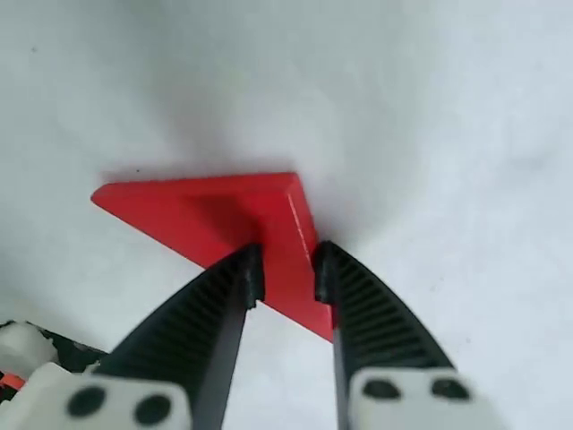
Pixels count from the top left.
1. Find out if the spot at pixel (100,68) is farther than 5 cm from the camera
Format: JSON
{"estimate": true}
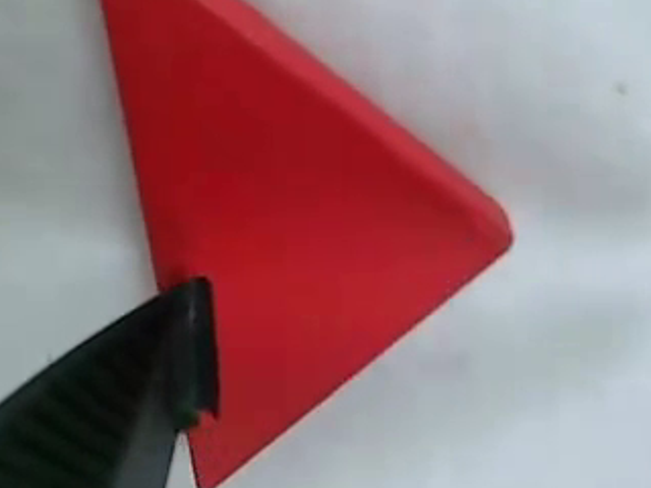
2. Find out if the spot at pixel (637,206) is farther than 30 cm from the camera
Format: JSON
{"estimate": false}
